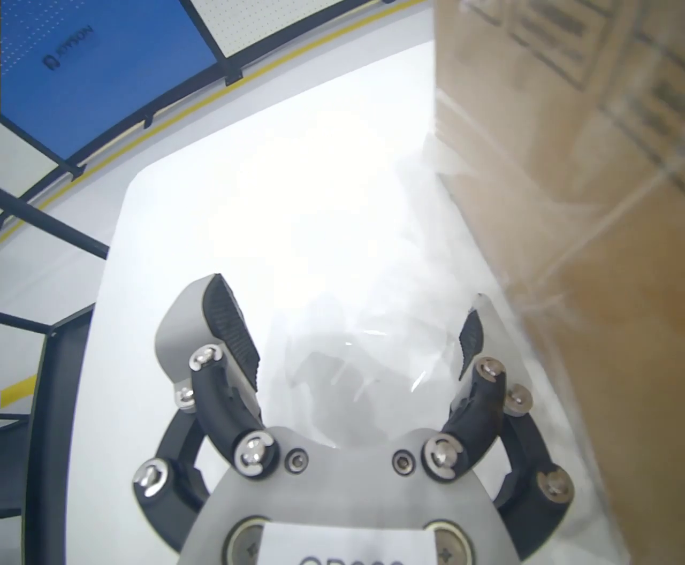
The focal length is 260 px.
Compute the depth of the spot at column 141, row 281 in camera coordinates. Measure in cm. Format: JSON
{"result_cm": 22.9}
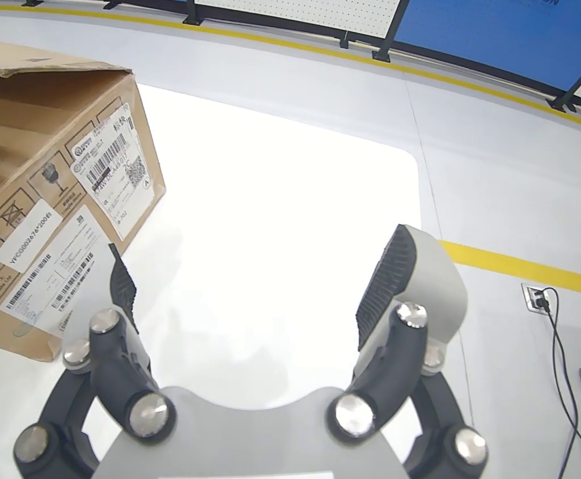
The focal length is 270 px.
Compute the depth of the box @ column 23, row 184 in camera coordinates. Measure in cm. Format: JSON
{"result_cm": 15.9}
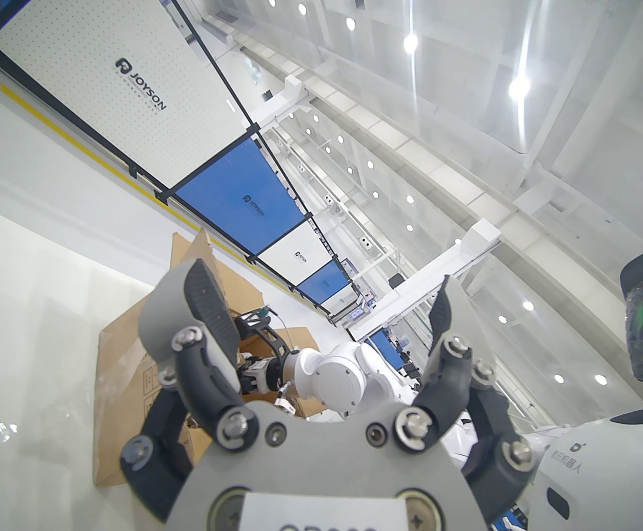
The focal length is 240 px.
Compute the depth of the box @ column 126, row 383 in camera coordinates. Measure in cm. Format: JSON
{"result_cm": 32.1}
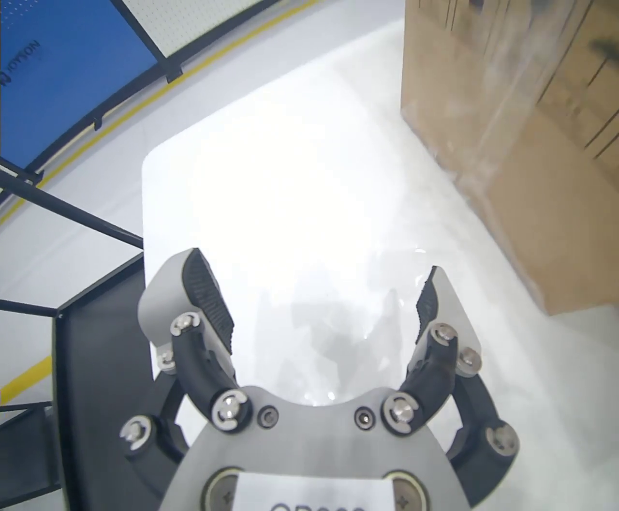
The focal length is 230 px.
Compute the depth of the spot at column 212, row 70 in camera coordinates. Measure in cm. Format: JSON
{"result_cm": 157.4}
